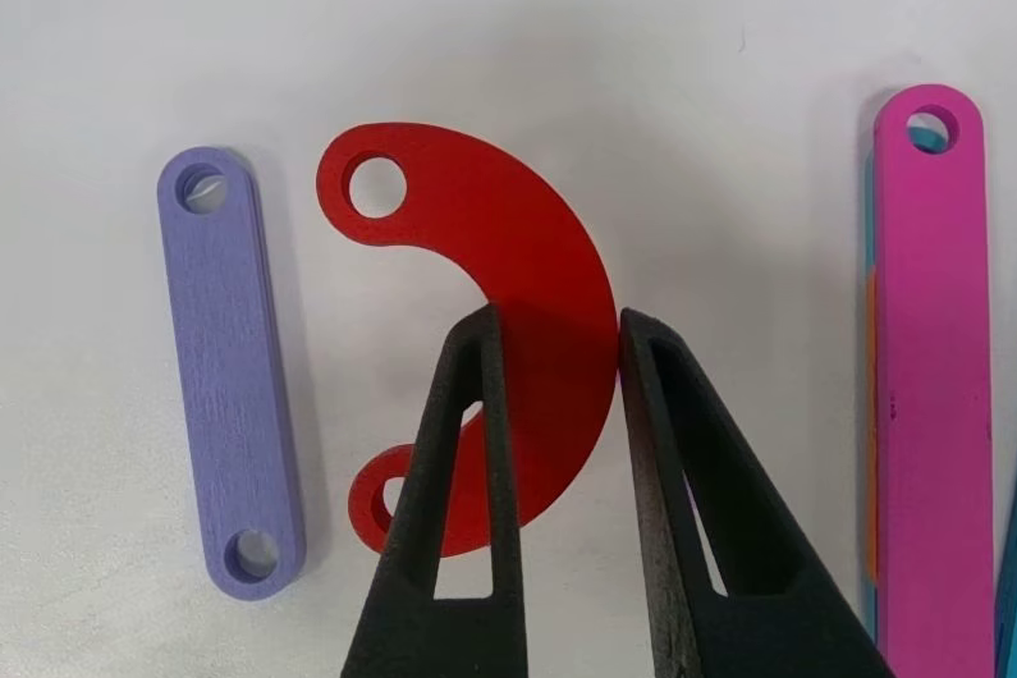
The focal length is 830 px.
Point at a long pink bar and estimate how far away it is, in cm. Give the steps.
Location: (935, 484)
Edges: (879, 437), (991, 435)
Size in pixels = √((991 − 879)² + (437 − 435)²) = 112 px
Real size ≈ 2.1 cm
Depth = focal length × real size ÷ size in pixels = 830 × 2.1 ÷ 112 = 15.6 cm
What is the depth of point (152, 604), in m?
0.163
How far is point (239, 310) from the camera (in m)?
0.161
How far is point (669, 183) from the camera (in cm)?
16.8
